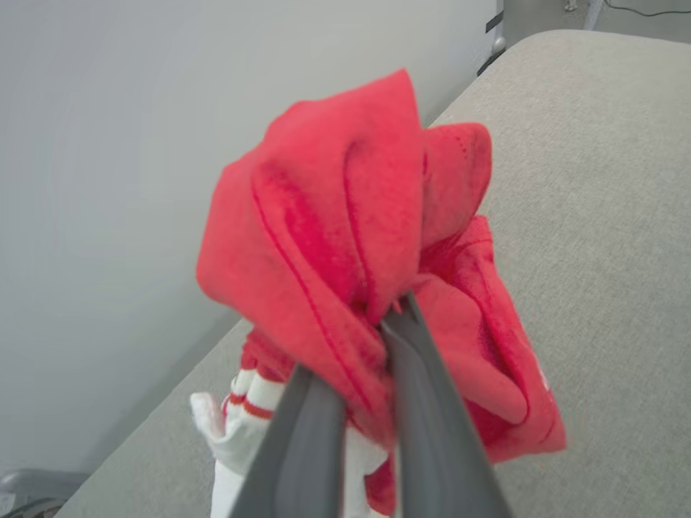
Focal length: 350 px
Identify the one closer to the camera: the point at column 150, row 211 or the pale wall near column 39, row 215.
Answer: I'd say the pale wall near column 39, row 215.
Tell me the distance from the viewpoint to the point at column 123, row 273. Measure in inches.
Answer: It's roughly 18.4 in from the lens.
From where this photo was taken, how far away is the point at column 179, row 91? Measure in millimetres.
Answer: The camera is 393 mm from the point at column 179, row 91.
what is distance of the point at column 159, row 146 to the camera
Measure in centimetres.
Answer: Somewhere near 41.1 cm.
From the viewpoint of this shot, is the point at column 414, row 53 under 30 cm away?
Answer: No
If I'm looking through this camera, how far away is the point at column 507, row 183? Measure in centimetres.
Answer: Looks like 37.2 cm.
